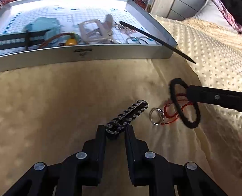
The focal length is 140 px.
Input: From the camera, how far is the black-and-white striped clip near (128, 116), in cm?
Output: 13.6 centimetres
Input: What's the depth to the spot at pixel (55, 26), in cm?
Output: 15.4 centimetres
Input: Camera distance of the shallow grey tray near (77, 55), in cm?
Output: 16.5 centimetres
